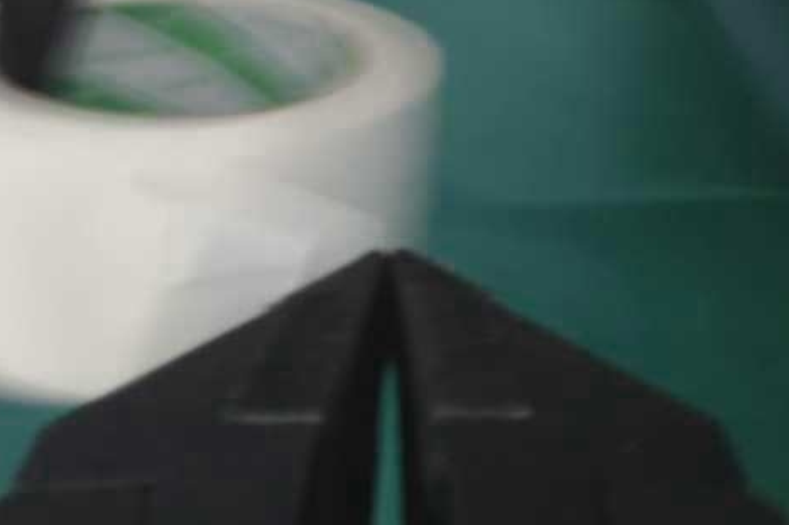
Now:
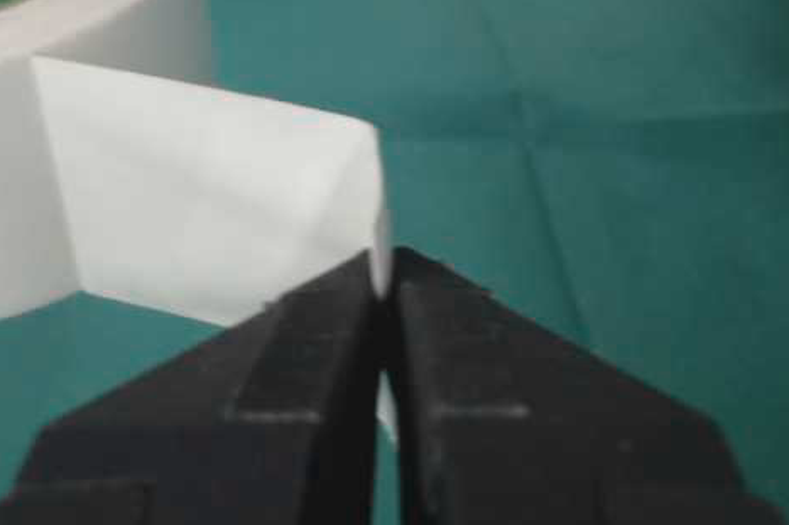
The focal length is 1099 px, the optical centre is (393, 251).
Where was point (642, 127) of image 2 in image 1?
[538, 210]
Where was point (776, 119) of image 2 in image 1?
[657, 206]
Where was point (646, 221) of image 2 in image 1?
[539, 295]
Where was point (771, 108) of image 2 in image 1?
[653, 197]
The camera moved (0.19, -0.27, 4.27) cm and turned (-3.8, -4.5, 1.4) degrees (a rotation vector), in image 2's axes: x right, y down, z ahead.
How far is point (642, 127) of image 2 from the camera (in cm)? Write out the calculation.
Same point in image 1: (538, 210)
Lens distortion: small
Without the rotation = (538, 210) rotated by (3.8, 4.5, -1.4) degrees = (626, 131)
Shift in x = 626 - 642 = -16 px
Pixels from centre = 626 - 393 = 233 px
Depth = (focal length · move right - pixels from centre · move ahead) / shift = (1099 · 0.19 - 233 · 4.27) / (-16) = (208.81 - 994.91) / (-16) = -786.1 / (-16) = 49.1 cm
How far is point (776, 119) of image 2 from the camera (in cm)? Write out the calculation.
Same point in image 1: (657, 206)
Lens distortion: small
Without the rotation = (657, 206) rotated by (3.8, 4.5, -1.4) degrees = (750, 123)
Shift in x = 750 - 776 = -26 px
Pixels from centre = 750 - 393 = 357 px
Depth = (focal length · move right - pixels from centre · move ahead) / shift = (1099 · 0.19 - 357 · 4.27) / (-26) = (208.81 - 1524.39) / (-26) = -1315.58 / (-26) = 50.6 cm
